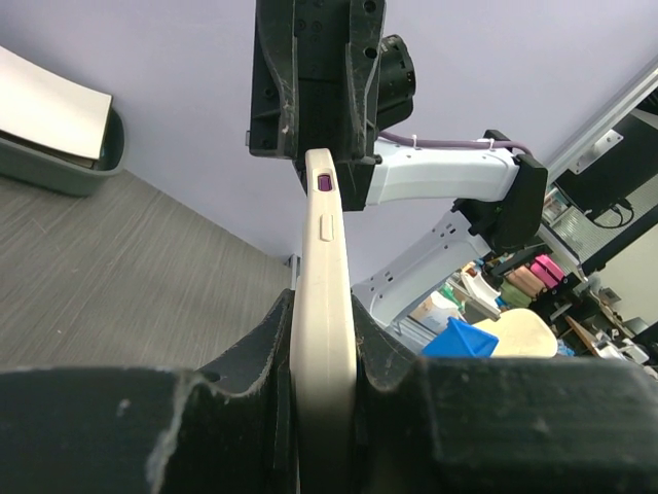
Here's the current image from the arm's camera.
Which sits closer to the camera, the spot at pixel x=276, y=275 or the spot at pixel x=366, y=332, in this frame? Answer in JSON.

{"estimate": "spot at pixel x=366, y=332"}

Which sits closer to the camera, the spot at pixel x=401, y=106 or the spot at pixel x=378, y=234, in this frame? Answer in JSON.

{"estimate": "spot at pixel x=401, y=106"}

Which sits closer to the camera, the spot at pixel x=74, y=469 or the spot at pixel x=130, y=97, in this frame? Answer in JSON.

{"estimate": "spot at pixel x=74, y=469"}

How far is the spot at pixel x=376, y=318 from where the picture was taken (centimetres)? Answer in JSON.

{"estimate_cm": 56.5}

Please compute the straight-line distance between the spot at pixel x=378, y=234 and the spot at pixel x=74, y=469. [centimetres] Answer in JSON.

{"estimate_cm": 86.9}

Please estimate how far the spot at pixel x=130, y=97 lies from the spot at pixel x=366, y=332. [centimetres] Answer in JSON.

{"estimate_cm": 77.5}

